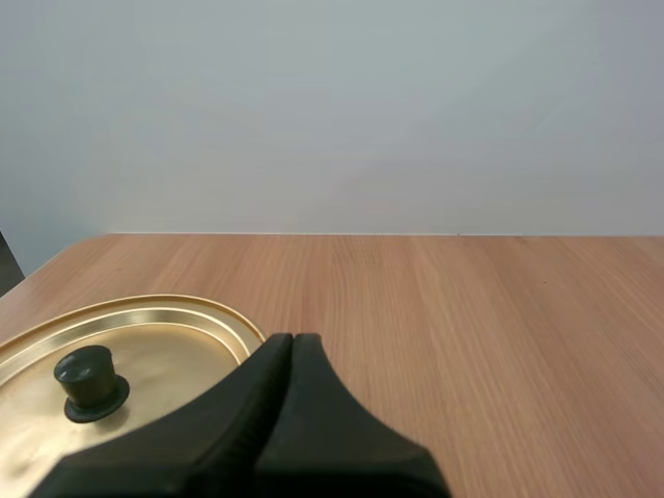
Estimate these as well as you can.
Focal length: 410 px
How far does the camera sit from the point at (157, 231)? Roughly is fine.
Approximately 20 inches.

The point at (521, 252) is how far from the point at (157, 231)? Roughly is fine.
Close to 17 inches.

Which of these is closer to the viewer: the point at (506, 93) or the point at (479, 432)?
The point at (479, 432) is closer to the camera.

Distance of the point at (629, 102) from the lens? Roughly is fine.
The depth is 16 inches.

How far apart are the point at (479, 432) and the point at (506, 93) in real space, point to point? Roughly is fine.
They're about 13 inches apart.

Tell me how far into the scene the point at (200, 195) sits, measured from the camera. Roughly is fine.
Estimated at 19 inches.

